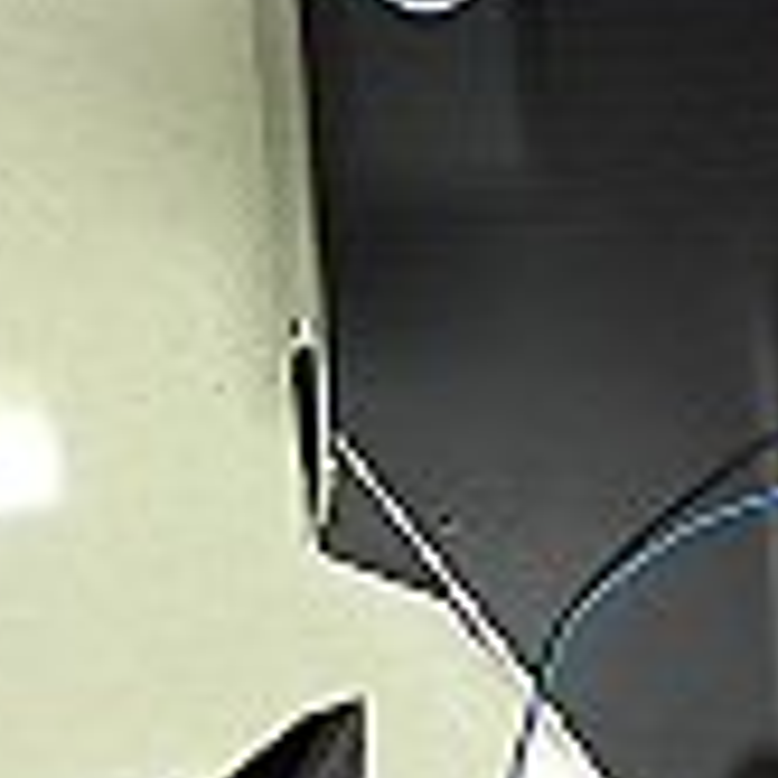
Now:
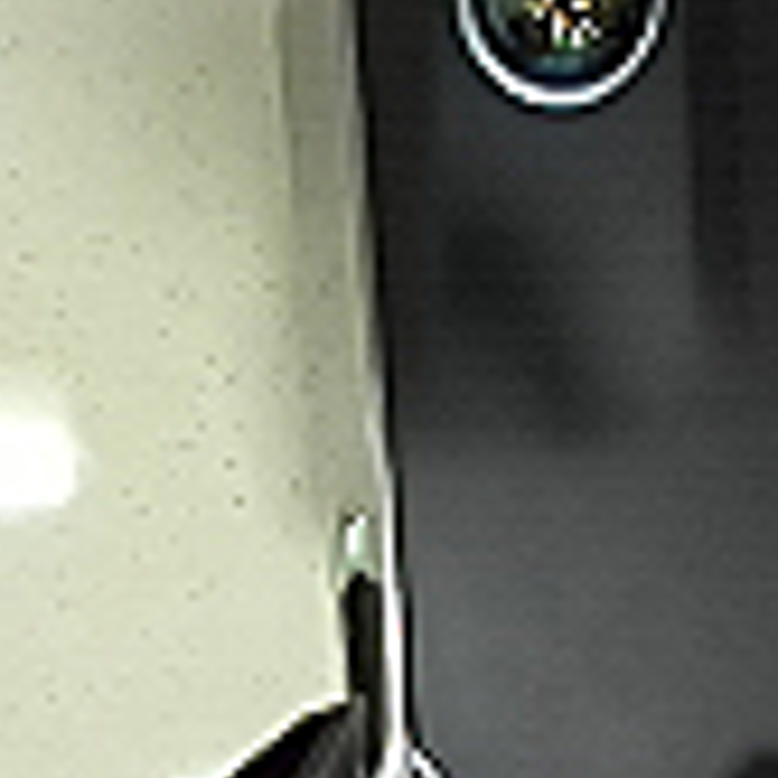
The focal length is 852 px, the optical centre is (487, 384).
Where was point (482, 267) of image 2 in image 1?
[378, 120]
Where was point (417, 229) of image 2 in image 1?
[334, 94]
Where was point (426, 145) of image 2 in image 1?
[339, 39]
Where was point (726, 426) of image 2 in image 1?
[543, 228]
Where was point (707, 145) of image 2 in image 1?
[527, 42]
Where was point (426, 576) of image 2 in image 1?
[342, 325]
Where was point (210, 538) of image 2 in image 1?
[194, 416]
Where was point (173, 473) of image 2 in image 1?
[164, 361]
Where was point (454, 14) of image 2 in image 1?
out of view
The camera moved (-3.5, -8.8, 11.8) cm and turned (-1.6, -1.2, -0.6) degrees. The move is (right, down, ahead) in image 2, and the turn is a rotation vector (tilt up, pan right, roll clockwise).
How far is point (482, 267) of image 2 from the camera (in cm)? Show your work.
Same point in image 1: (378, 120)
Lens distortion: small
Corrected for the turn = (378, 120) rotated by (1.6, 1.2, 0.6) degrees = (398, 93)
Disparity in y = 93 - 267 = -174 px
Pixels from centre = 93 - 384 = -291 px
Depth = (focal length * move down - pixels from centre * move ahead) / disparity = (852 * (-8.8) - (-291) * 11.8) / (-174) = (-7497.6 - (-3433.8)) / (-174) = -4063.8 / (-174) = 23.4 cm
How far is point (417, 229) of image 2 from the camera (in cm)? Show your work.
Same point in image 1: (334, 94)
Lens distortion: small
Corrected for the turn = (334, 94) rotated by (1.6, 1.2, 0.6) degrees = (354, 67)
Disparity in y = 67 - 229 = -162 px
Pixels from centre = 67 - 384 = -317 px
Depth = (focal length * move down - pixels from centre * move ahead) / disparity = (852 * (-8.8) - (-317) * 11.8) / (-162) = (-7497.6 - (-3740.6)) / (-162) = -3757 / (-162) = 23.2 cm
